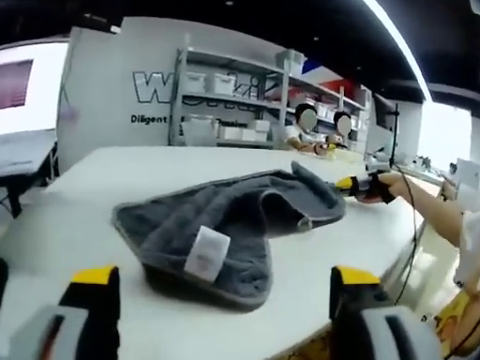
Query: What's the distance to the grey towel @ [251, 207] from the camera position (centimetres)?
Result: 32.2 cm
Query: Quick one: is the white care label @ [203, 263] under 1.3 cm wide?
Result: no
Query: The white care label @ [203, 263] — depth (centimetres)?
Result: 16.7 cm
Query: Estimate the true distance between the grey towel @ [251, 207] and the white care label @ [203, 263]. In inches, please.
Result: 6.6 in
